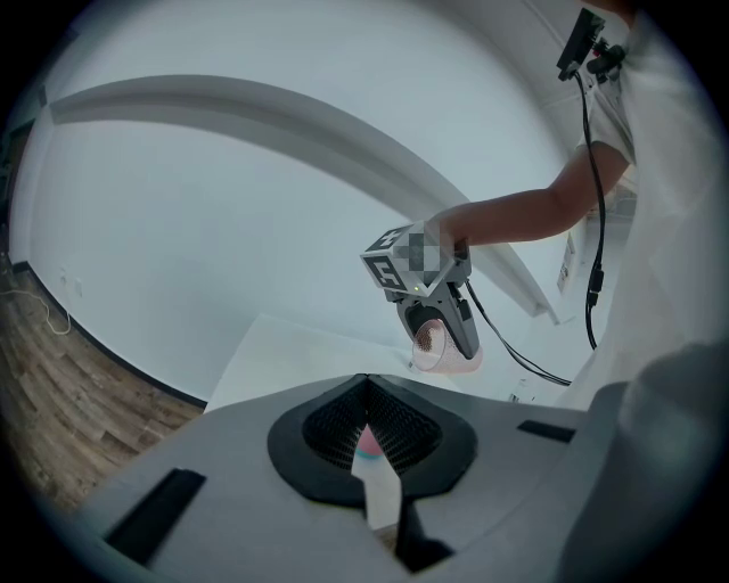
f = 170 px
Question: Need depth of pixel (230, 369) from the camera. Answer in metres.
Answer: 0.286

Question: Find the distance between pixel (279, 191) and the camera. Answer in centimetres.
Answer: 53.5

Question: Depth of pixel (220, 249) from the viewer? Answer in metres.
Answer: 0.520

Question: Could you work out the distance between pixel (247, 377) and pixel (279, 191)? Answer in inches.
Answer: 23.5

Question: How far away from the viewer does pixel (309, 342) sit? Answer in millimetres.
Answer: 535

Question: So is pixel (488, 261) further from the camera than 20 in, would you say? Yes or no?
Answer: Yes

